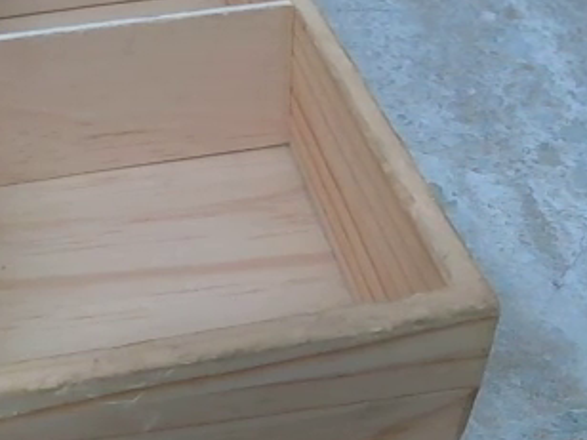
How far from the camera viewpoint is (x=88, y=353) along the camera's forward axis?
111 millimetres

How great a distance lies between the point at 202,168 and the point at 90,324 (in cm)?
6.2

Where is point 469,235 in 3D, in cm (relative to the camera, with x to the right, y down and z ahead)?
(4.8, 0.4, 21.0)

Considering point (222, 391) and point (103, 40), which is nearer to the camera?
point (222, 391)

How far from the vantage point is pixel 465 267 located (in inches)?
4.98

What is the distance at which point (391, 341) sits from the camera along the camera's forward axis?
120 mm

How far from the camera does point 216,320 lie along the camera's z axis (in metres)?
0.18

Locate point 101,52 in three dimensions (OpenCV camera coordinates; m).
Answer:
(-0.050, -0.044, 0.193)

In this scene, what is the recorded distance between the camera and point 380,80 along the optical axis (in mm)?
271

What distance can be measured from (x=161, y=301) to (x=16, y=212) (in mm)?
55

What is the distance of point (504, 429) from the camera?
0.16 m

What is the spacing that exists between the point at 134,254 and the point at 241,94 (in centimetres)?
5.4

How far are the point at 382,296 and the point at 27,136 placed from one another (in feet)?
0.35

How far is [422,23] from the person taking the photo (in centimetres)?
30.5

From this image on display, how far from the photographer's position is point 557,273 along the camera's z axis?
201 mm

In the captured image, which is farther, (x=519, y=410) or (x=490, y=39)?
(x=490, y=39)

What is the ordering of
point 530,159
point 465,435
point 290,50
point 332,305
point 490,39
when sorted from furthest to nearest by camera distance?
point 490,39, point 530,159, point 290,50, point 332,305, point 465,435

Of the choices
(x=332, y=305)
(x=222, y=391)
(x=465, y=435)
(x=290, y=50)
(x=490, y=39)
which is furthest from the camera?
(x=490, y=39)

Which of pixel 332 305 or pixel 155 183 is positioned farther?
pixel 155 183

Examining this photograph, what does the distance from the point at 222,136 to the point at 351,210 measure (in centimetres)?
6.0

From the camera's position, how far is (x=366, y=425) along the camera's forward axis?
0.443 ft

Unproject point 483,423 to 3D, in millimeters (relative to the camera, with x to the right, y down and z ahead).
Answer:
(41, 45, 164)
